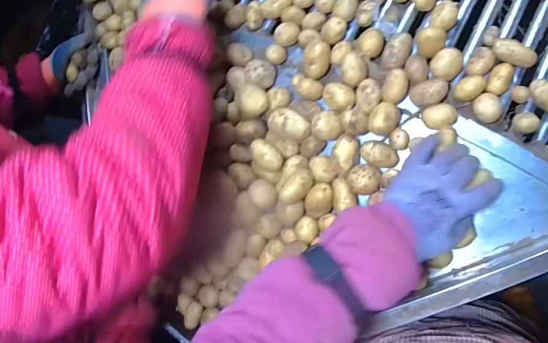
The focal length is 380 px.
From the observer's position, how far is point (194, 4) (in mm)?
392

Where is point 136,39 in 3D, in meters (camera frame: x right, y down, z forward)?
(-0.147, -0.138, 0.354)

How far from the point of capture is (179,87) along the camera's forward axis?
0.332 meters

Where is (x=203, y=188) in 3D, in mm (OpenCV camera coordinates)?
(-102, 21, 540)

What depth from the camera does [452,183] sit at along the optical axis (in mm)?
344

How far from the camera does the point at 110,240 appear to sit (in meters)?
0.256

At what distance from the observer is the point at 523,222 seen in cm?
37.2

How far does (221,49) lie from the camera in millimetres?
534

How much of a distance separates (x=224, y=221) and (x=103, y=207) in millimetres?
274

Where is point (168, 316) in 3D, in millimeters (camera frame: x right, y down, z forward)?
(-226, 272, 700)

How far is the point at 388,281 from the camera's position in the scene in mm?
296

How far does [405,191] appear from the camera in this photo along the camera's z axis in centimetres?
35.1

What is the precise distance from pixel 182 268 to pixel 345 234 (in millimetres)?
330

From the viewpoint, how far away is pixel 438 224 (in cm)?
32.7
